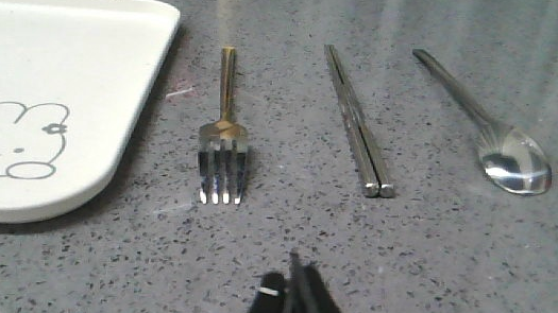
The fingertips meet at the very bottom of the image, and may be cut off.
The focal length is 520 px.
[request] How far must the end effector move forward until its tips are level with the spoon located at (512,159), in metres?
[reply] about 0.159 m
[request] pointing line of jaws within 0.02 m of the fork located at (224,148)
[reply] no
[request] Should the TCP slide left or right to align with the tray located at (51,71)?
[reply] left
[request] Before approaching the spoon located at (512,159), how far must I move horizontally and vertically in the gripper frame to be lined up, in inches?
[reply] right 4.5 in, then down 0.8 in
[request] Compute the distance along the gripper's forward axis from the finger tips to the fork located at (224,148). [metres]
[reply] about 0.130 m
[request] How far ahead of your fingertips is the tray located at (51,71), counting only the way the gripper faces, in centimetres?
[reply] about 22.6 cm
